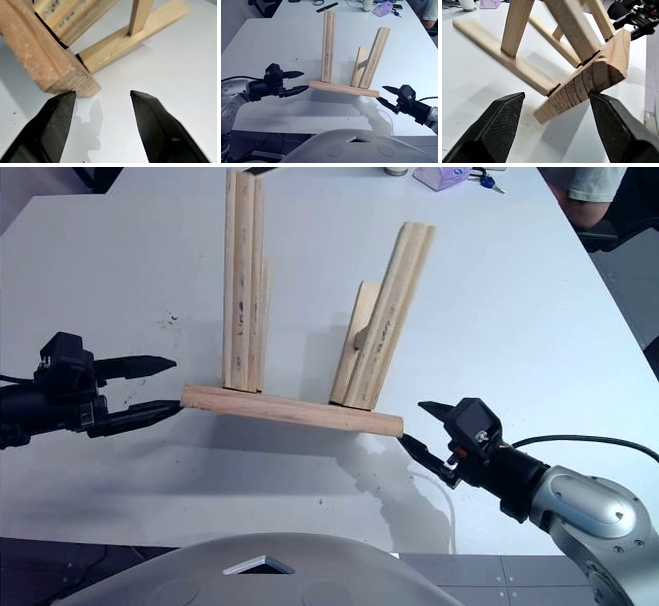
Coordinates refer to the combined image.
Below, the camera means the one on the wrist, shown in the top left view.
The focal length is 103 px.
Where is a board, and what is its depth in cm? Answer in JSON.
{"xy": [68, 81], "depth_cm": 9.1}
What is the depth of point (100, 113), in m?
0.162
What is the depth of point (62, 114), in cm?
7.5
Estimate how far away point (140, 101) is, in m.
0.082
